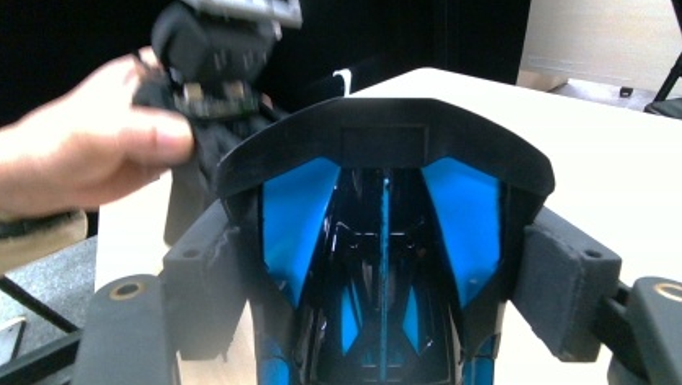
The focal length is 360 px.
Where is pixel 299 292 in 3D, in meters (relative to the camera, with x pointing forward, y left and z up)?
(0.076, 0.009, -0.022)

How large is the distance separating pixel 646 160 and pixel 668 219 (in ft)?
0.296

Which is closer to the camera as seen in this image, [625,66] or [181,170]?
[181,170]

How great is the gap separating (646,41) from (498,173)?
1.906m

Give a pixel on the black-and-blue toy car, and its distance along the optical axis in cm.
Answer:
(382, 266), 8.3 cm

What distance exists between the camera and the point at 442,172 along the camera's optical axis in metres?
0.073

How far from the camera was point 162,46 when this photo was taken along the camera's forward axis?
169 millimetres

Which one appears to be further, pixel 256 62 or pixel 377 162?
pixel 256 62

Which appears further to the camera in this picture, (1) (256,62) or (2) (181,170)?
(1) (256,62)

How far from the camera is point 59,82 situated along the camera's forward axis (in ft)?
2.365

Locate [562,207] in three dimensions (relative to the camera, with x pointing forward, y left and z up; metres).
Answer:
(0.307, -0.192, -0.014)

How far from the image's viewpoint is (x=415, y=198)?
80 mm

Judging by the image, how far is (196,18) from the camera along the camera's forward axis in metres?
0.164

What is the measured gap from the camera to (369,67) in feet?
3.925

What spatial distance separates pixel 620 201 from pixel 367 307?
319mm

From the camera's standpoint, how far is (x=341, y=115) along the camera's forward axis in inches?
2.59

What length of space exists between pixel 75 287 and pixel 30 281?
0.943 feet

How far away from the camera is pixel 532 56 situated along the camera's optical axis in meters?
1.694
